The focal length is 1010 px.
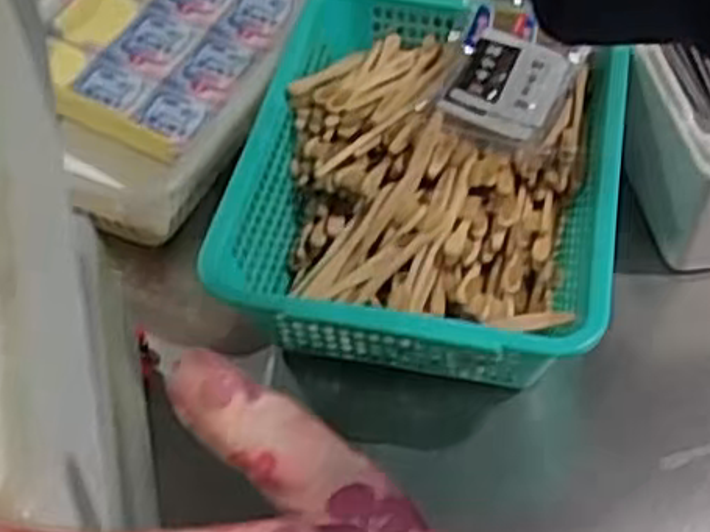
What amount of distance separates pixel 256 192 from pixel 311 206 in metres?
0.048

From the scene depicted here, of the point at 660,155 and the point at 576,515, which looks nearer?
the point at 576,515

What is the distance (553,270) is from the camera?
0.715m

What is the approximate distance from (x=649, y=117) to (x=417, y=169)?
199 millimetres

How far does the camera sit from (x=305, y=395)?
736 mm

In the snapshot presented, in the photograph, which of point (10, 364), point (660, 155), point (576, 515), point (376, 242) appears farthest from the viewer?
point (660, 155)

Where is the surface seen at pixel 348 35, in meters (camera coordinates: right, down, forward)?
(-0.005, -0.195, 0.866)

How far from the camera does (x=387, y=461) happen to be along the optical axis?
0.696 metres

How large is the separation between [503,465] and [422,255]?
6.28 inches

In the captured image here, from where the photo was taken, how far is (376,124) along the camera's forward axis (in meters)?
0.769

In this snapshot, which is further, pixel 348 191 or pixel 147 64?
pixel 147 64

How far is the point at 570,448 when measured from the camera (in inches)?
27.36

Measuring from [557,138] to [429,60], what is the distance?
13.9 centimetres

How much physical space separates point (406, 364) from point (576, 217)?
6.65 inches

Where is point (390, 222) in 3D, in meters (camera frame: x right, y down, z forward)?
(0.027, -0.032, 0.748)

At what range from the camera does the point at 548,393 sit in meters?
0.710

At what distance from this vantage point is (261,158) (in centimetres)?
76.3

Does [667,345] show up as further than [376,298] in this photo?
Yes

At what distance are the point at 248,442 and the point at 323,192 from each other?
1.707 feet

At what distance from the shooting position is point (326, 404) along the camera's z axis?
0.729m

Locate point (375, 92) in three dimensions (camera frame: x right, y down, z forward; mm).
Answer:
(16, -135, 795)

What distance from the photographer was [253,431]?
26.4cm

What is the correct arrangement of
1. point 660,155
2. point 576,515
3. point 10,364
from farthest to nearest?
1. point 660,155
2. point 576,515
3. point 10,364
